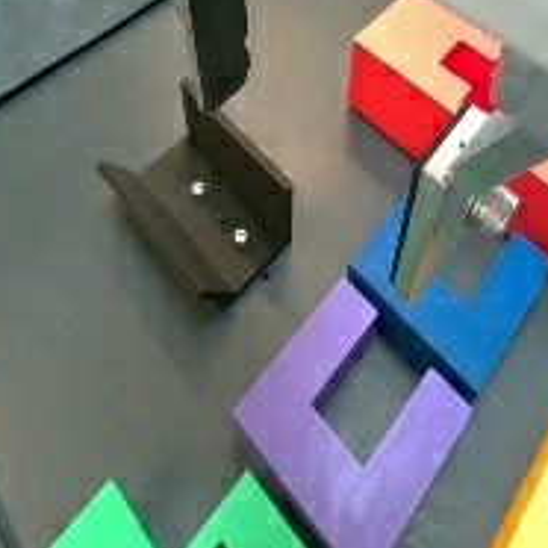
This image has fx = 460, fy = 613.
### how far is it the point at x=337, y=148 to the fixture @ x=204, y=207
About 12.2 cm.

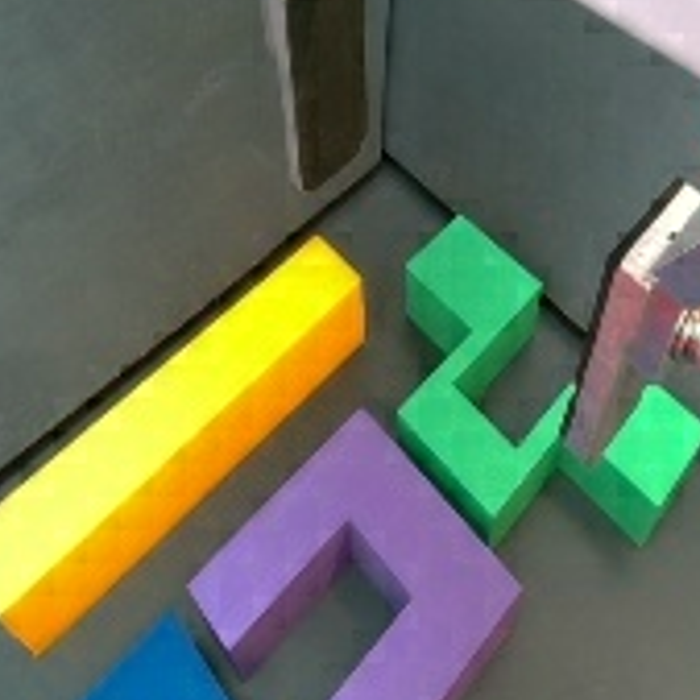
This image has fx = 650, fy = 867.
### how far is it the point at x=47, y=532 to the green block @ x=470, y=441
About 18.6 cm.

